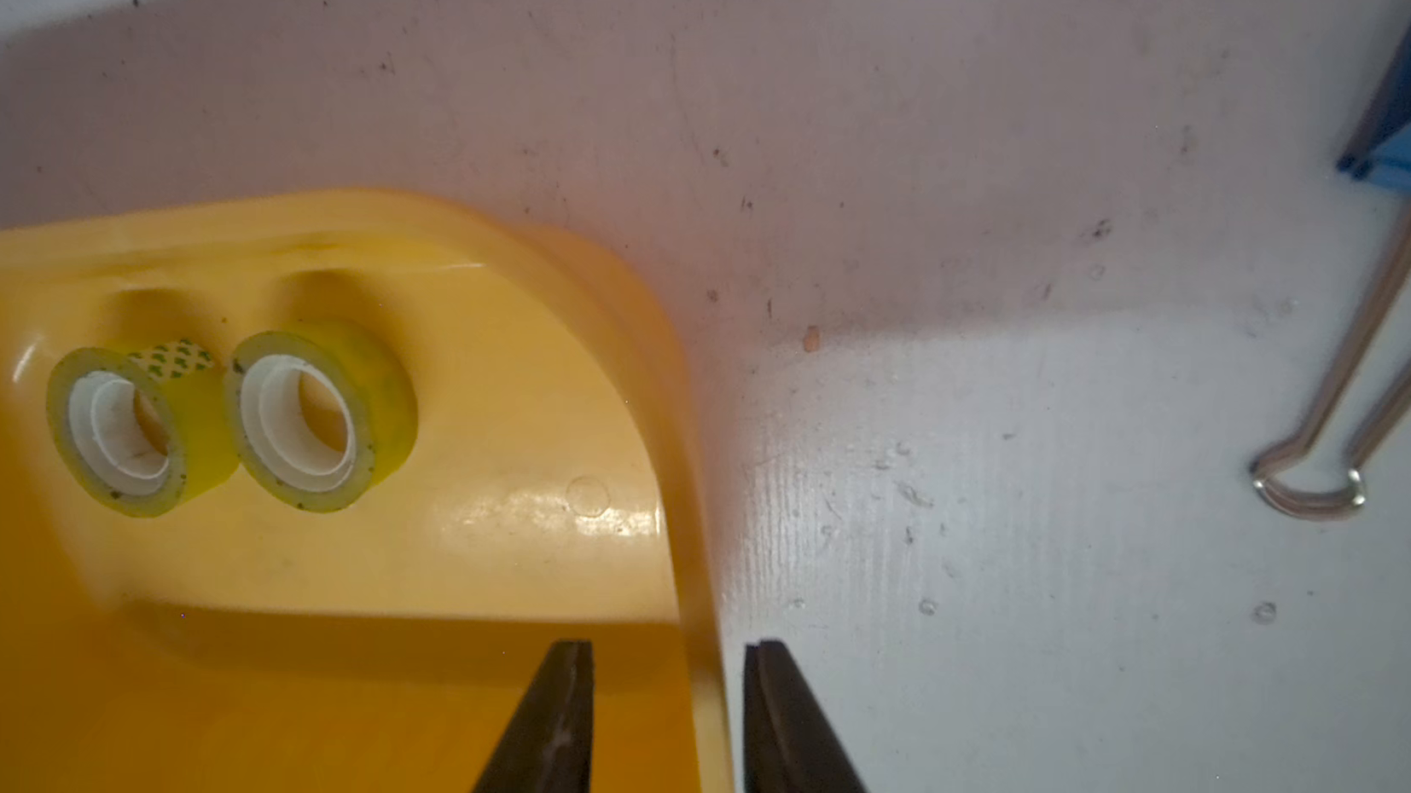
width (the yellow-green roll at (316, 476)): 5 centimeters
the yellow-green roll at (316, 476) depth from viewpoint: 15 centimeters
